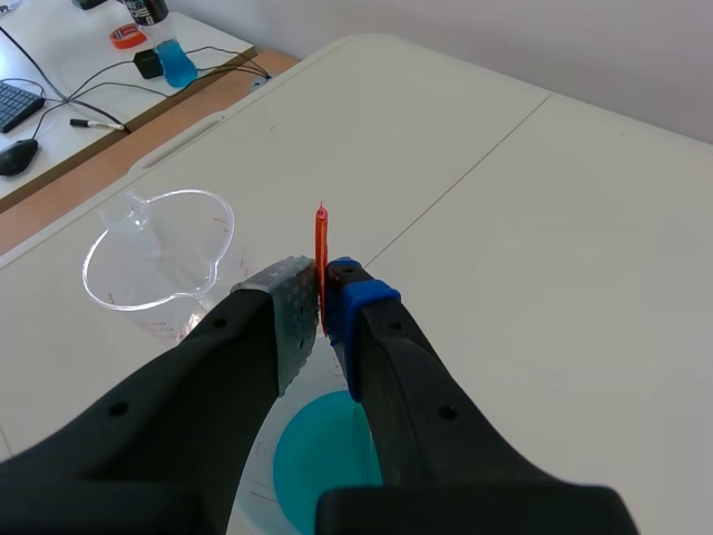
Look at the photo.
A grasp on the blue solution located at x=179, y=69 requires a jaw opening of about 0.06 m.
The blue solution located at x=179, y=69 is at a depth of 0.93 m.
Measured from the camera, the keyboard located at x=18, y=103 is 0.96 m away.
